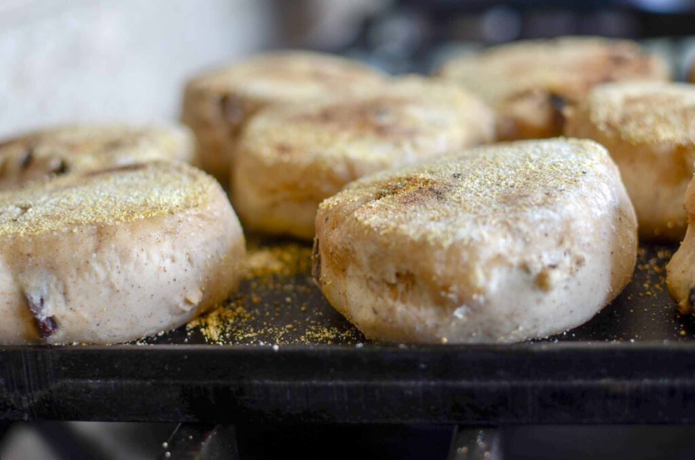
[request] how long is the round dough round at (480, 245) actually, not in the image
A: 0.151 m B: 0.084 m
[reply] B
